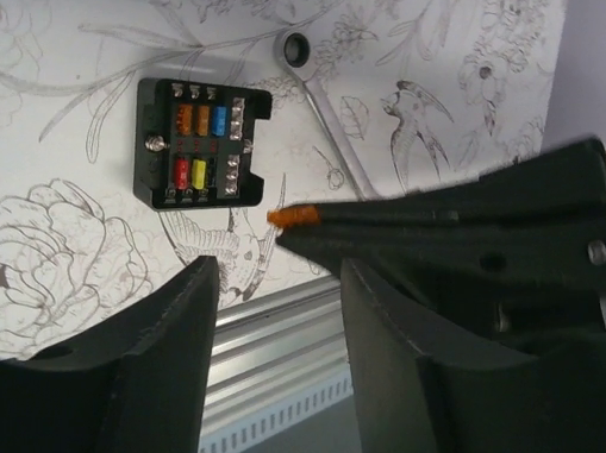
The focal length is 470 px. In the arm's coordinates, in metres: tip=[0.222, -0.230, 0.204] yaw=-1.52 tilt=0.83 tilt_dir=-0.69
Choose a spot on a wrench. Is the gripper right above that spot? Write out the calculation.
Wrench: pixel (326, 124)
Spot straight below the gripper: (92, 163)
Error right in the picture ≈ 0.197 m
Error up in the picture ≈ 0.011 m
Picture right, in the arm's axes = (cos(yaw), sin(yaw)) = (cos(-1.52), sin(-1.52)) = (0.051, -0.999)
Picture up, in the arm's axes = (-sin(yaw), cos(yaw)) = (0.999, 0.051)
Move = error right × picture right + error up × picture up = 0.197 × (0.051, -0.999) + 0.011 × (0.999, 0.051) = (0.021, -0.196) m
Goal = tip + move = (0.222, -0.230) + (0.021, -0.196) = (0.243, -0.426) m
Distance to move = √(0.021² + (-0.196)²) = 0.197 m
Lined up (within 0.02 m)? 0.197 ≥ 0.02, so no
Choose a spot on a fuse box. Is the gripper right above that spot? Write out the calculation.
Fuse box: pixel (201, 144)
Spot straight below the gripper: (92, 163)
Error right in the picture ≈ 0.067 m
Error up in the picture ≈ 0.010 m
Picture right, in the arm's axes = (cos(yaw), sin(yaw)) = (cos(-1.52), sin(-1.52)) = (0.051, -0.999)
Picture up, in the arm's axes = (-sin(yaw), cos(yaw)) = (0.999, 0.051)
Move = error right × picture right + error up × picture up = 0.067 × (0.051, -0.999) + 0.010 × (0.999, 0.051) = (0.013, -0.066) m
Goal = tip + move = (0.222, -0.230) + (0.013, -0.066) = (0.235, -0.296) m
Distance to move = √(0.013² + (-0.066)²) = 0.067 m
Lined up (within 0.02 m)? 0.067 ≥ 0.02, so no
